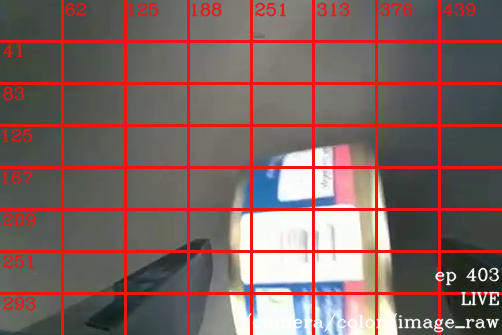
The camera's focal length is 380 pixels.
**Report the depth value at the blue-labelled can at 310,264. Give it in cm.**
Approx. 11 centimeters.

